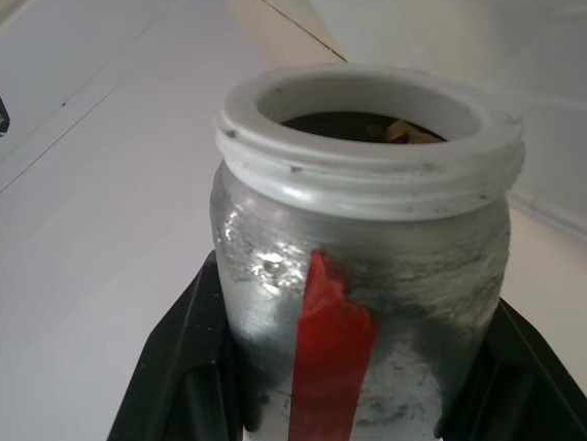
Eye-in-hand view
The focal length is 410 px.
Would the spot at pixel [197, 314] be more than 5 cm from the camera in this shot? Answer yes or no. Yes
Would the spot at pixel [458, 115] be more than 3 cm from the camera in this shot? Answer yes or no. Yes
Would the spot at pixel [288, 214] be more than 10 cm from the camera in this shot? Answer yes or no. No
